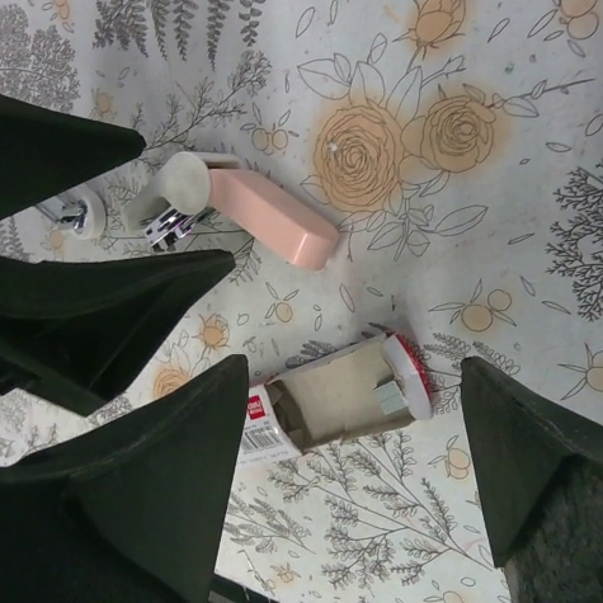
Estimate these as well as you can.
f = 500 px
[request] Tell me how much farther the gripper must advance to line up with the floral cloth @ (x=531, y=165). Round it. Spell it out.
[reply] Six centimetres.
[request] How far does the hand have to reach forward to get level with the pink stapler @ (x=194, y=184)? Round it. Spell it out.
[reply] Nine centimetres.
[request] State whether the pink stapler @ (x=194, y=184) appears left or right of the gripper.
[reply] Left.
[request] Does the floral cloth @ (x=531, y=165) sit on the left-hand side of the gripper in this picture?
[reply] No.
